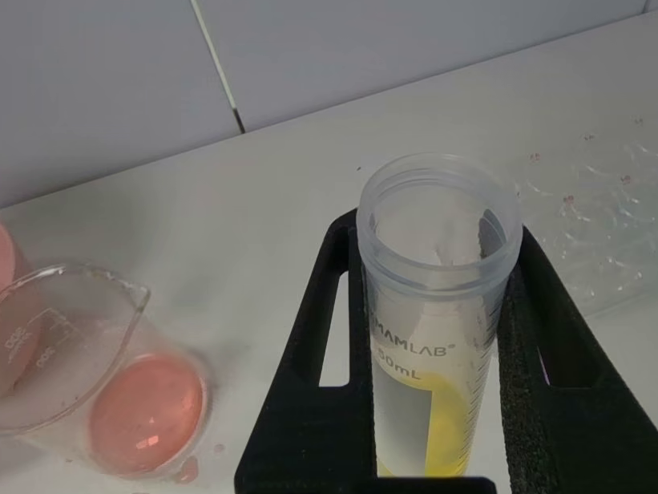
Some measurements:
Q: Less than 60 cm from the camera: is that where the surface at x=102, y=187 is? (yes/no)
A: yes
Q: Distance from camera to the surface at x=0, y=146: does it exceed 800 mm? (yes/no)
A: no
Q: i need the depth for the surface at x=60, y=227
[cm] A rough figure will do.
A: 43 cm
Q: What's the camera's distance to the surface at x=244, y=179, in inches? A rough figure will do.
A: 17 in
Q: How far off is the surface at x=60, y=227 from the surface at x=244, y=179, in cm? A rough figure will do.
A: 15 cm
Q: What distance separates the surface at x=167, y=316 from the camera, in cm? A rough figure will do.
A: 37 cm
